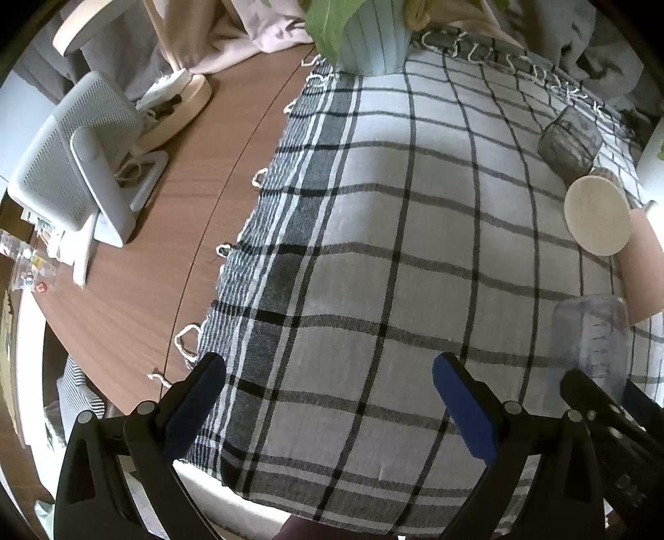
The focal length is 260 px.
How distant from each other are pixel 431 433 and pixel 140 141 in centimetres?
48.9

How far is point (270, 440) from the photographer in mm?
156

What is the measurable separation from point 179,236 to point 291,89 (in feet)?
0.781

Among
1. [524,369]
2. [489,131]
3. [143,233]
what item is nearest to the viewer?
[524,369]

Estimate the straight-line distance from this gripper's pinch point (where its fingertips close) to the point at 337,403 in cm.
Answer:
5.5

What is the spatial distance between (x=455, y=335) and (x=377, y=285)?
0.214ft

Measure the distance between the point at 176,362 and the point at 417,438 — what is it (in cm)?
20.4

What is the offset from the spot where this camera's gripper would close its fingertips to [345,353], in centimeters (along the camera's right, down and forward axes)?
(1.2, 1.3, 3.6)

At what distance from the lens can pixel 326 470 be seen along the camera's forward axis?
0.476 ft

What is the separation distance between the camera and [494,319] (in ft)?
0.511

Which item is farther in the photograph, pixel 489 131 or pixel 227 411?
pixel 489 131

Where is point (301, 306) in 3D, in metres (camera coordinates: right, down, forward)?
(-0.020, 0.017, 0.181)

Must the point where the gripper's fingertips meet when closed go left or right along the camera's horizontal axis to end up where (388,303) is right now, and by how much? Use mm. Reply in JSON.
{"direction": "right", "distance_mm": 41}

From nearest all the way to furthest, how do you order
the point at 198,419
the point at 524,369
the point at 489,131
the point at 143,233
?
the point at 198,419
the point at 524,369
the point at 489,131
the point at 143,233

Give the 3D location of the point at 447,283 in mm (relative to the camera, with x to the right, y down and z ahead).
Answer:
(85, 1, 169)

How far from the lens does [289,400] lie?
0.535 ft

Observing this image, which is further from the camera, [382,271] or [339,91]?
[339,91]

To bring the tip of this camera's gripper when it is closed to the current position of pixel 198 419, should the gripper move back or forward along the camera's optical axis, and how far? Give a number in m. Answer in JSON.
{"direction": "back", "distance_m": 0.056}

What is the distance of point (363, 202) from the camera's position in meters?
0.194

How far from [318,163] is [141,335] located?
241 millimetres

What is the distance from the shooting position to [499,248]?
168mm

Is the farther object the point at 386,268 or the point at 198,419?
the point at 386,268

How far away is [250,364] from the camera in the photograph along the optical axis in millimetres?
174

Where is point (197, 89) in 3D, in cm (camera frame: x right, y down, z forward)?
(-20.1, -29.4, 26.8)

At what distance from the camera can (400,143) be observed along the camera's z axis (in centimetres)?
20.7

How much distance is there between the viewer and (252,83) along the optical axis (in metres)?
0.294

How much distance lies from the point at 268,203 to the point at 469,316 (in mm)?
184
